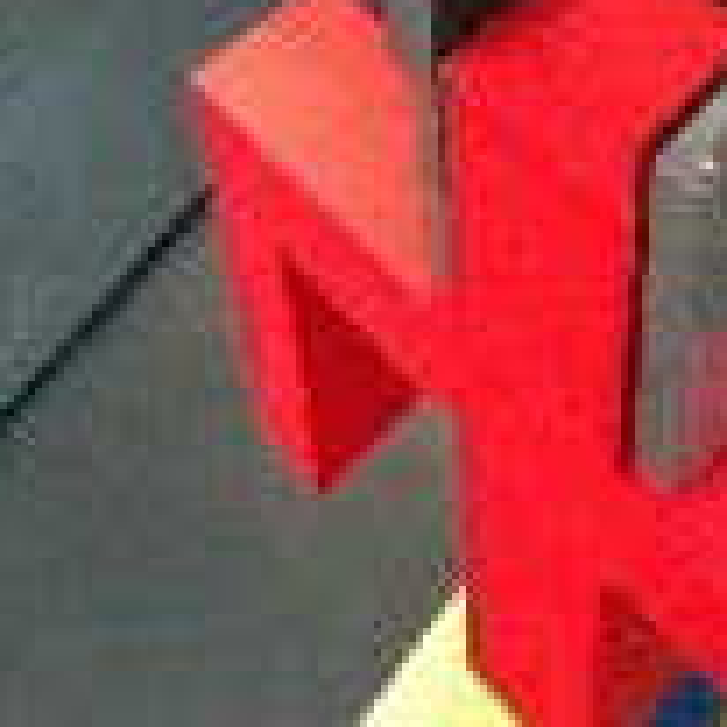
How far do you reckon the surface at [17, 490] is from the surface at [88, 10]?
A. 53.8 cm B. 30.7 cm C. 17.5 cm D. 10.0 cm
C.
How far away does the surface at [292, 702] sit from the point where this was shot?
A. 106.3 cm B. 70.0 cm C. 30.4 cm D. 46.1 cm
D.
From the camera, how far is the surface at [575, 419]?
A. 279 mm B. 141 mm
B.
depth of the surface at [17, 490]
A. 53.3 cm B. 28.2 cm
A.
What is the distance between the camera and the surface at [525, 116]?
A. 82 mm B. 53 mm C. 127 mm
C.
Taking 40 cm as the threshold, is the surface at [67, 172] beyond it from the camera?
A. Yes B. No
A.
